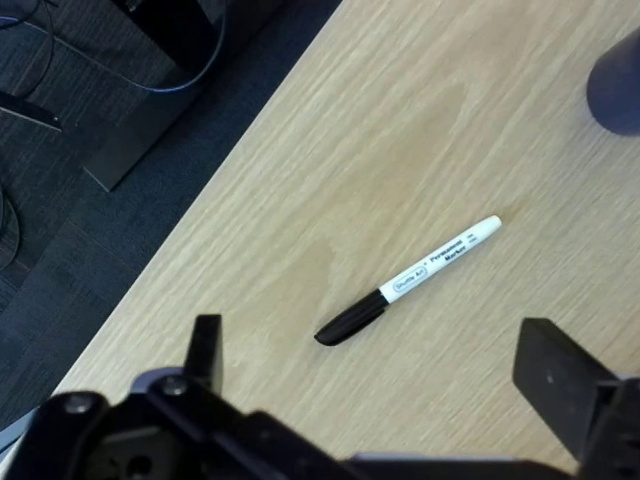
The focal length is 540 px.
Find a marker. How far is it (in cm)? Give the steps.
Position in the image: (362, 313)
Endpoints: (320, 342), (499, 218)
Apparent size = √((499 - 320)² + (342 - 218)²) = 218 px
Real size ≈ 14.0 cm
Depth = focal length × real size / apparent size = 540 × 14.0 / 218 = 34.7 cm
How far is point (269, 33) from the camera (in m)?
1.054
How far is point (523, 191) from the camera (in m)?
0.349
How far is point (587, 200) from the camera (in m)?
0.347
